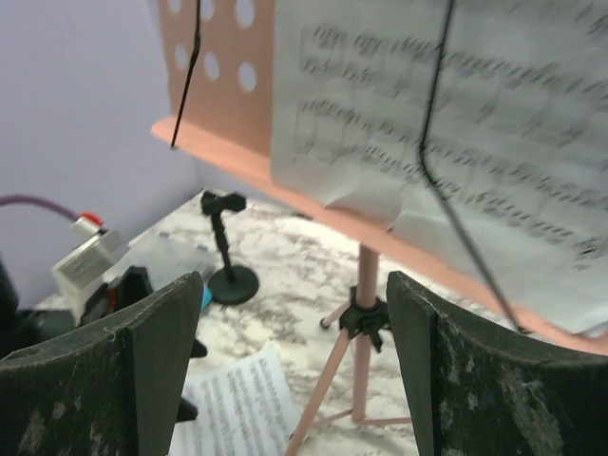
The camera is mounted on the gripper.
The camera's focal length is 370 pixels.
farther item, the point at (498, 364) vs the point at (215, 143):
The point at (215, 143)
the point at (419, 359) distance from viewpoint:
104 millimeters
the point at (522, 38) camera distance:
152 millimeters
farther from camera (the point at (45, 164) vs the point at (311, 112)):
The point at (45, 164)
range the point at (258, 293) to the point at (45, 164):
512 millimeters
